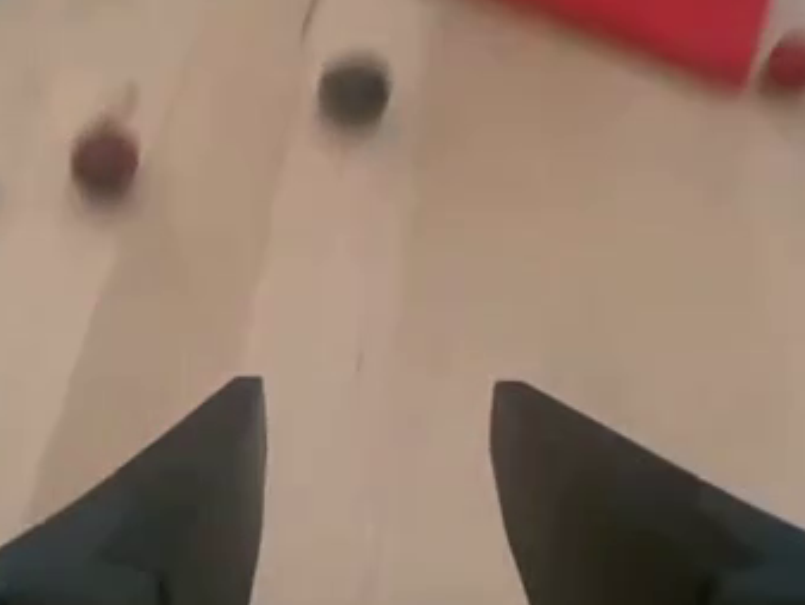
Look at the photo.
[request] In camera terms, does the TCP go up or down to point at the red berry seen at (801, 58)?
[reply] up
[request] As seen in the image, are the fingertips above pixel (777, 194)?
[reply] no
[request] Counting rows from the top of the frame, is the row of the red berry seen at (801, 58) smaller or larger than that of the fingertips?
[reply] smaller
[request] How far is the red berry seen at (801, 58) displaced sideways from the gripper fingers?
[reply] 183 mm right
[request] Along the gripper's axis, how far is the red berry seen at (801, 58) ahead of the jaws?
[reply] 225 mm
